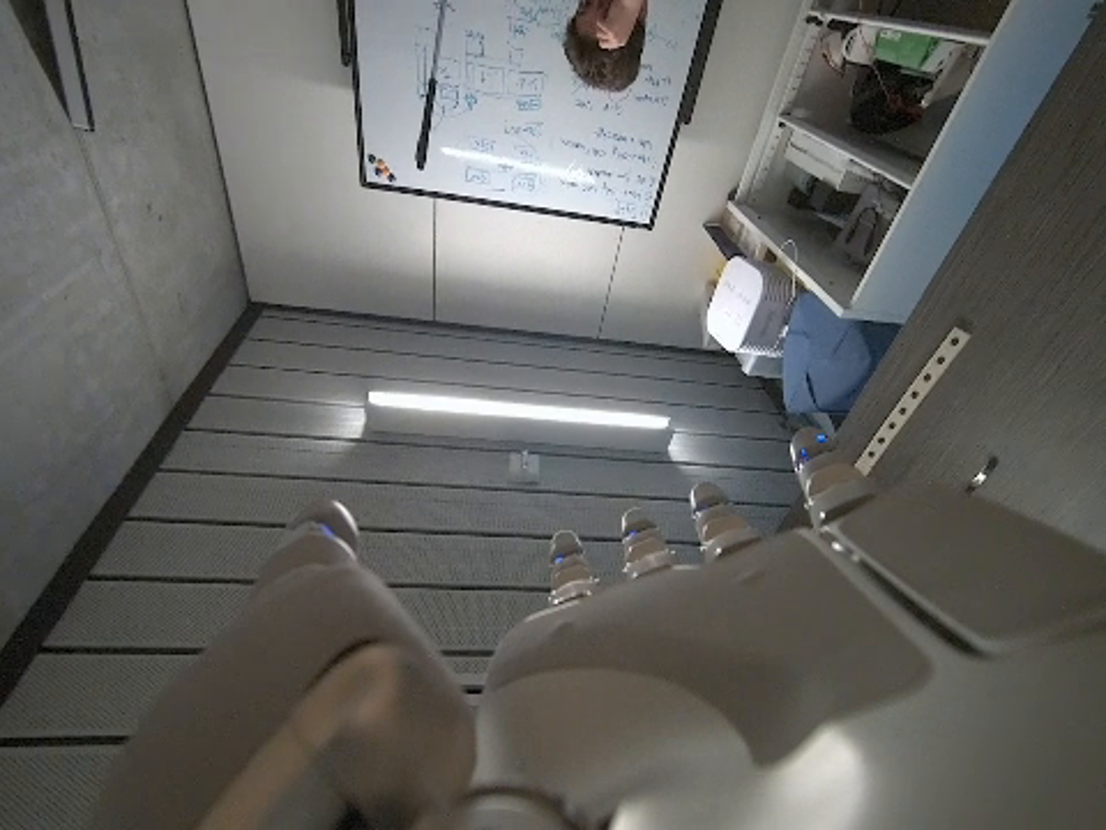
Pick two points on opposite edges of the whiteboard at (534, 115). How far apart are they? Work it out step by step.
Real size ~ 120.9 cm
Endpoints: (358, 115), (683, 115)
Apparent size = 683 - 358 = 325 px
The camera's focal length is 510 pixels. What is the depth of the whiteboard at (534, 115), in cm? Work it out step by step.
Depth = focal length * real size / apparent size = 510 * 120.9 / 325 = 189.7 cm
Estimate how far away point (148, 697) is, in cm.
120.0
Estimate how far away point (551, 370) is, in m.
2.551
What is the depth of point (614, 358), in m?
2.724
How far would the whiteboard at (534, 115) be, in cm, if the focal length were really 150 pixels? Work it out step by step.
Depth = focal length * real size / apparent size = 150 * 120.9 / 325 = 55.8 cm
